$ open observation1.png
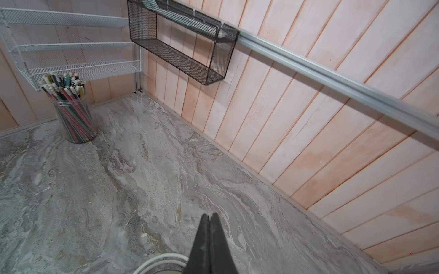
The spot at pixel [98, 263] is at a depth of 0.315 m.
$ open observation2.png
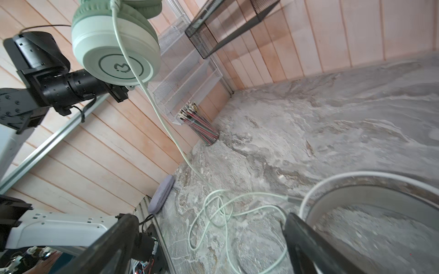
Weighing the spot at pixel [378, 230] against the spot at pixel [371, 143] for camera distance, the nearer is the spot at pixel [378, 230].
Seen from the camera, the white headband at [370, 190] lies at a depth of 0.231 m.
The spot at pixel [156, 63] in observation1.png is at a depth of 0.709 m.
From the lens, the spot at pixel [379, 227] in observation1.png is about 0.454 m away.
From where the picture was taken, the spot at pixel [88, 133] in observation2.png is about 0.645 m away.
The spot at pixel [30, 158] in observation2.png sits 0.537 m from the camera.
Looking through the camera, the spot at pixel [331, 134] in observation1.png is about 0.435 m away.
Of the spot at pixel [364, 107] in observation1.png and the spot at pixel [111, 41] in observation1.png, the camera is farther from the spot at pixel [111, 41] in observation1.png.
